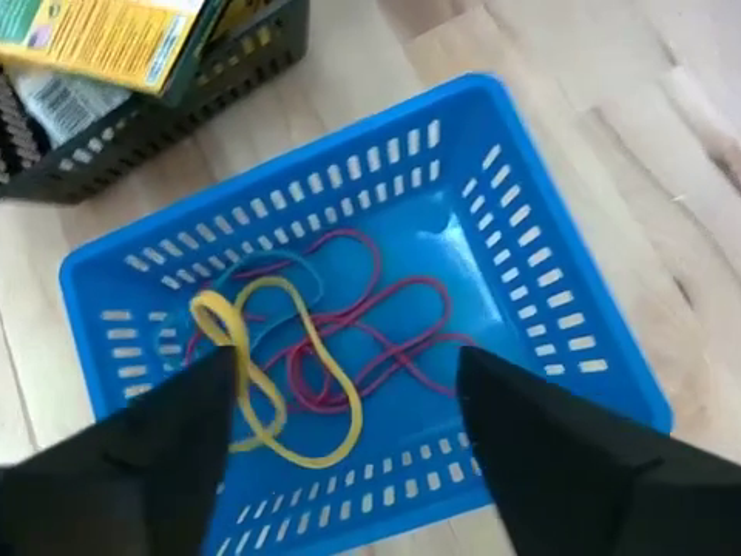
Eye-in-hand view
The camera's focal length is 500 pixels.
### In this photo, is the yellow packet at (111, 40) on the left or the right side of the gripper?
Left.

### Work out the camera-relative left/right, up/down and forward/back move that takes the black bin at (6, 155) to the spot where the yellow packet at (111, 40) is. A rough figure will do.
Right 6 cm, then up 3 cm, then back 4 cm.

### Which side of the blue slotted plastic bin at (428, 178) are the jaws on in the picture, left or right?
Left.

